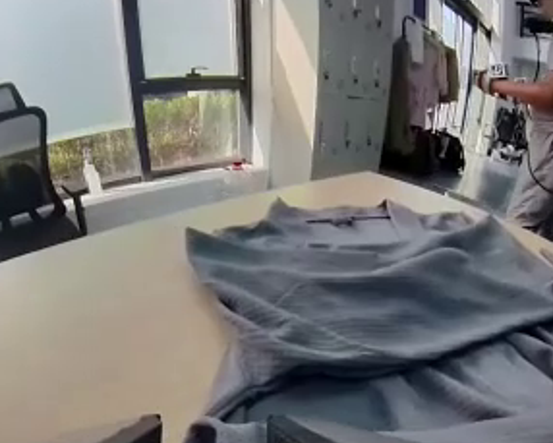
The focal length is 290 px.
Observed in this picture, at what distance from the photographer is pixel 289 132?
6.985 ft

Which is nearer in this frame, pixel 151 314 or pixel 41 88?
pixel 151 314

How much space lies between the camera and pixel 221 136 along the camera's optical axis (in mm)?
2444

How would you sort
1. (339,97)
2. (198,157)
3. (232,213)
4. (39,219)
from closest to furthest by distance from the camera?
(232,213), (39,219), (339,97), (198,157)

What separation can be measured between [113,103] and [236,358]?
210.9cm

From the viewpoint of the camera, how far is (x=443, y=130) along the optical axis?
381.4cm

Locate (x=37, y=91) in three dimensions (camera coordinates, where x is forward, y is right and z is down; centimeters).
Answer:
(142.1, -142.6, -89.8)

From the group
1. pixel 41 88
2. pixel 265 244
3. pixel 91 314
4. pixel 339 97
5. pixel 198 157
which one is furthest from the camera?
pixel 198 157

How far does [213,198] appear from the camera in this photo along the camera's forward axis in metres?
2.121

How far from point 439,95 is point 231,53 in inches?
89.46

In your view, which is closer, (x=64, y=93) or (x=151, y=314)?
(x=151, y=314)

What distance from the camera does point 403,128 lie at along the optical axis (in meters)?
2.884

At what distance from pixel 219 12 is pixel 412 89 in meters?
1.947

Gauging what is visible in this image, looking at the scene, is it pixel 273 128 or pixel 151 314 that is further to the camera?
pixel 273 128

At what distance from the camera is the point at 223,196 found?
213.9 cm

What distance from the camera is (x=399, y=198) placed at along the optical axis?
580 millimetres

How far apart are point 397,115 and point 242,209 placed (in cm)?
291.4

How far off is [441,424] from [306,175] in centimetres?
201.1

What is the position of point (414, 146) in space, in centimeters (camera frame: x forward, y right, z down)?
(297.9, 140.8, -78.3)

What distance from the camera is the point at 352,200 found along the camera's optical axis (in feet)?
1.768

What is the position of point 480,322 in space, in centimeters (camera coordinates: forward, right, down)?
(23.2, 18.4, 8.0)

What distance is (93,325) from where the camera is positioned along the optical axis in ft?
0.668

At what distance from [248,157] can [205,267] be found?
2.390 meters
